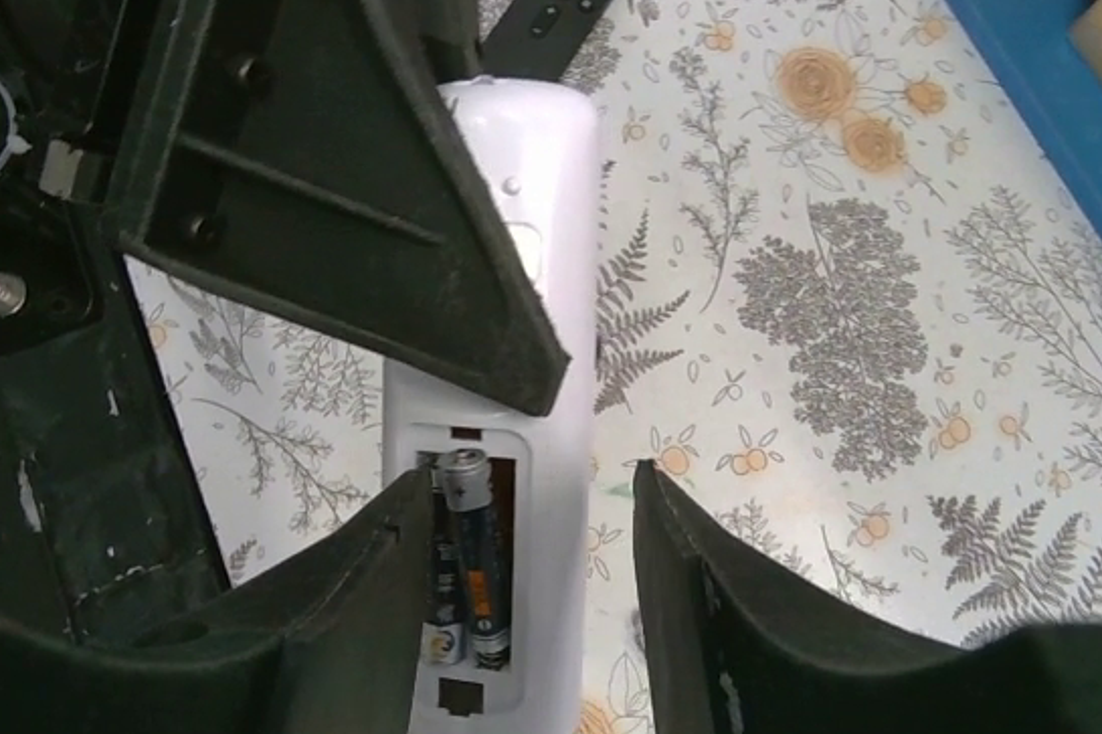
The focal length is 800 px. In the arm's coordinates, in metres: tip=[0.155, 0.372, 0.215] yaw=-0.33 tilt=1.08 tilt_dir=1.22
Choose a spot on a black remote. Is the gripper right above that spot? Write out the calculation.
Black remote: at (536, 37)
Spot straight below the gripper: (531, 491)
Error right in the picture ~ 0.005 m
Error up in the picture ~ 0.225 m
Picture right, in the arm's axes = (cos(yaw), sin(yaw)) = (cos(-0.33), sin(-0.33)) = (0.946, -0.324)
Picture up, in the arm's axes = (-sin(yaw), cos(yaw)) = (0.324, 0.946)
Move = error right * picture right + error up * picture up = 0.005 * (0.946, -0.324) + 0.225 * (0.324, 0.946) = (0.078, 0.211) m
Target = tip + move = (0.155, 0.372) + (0.078, 0.211) = (0.233, 0.583) m
Length of the move = sqrt(0.078**2 + 0.211**2) = 0.225 m
Lined up (within 0.02 m)? 0.225 >= 0.02, so no
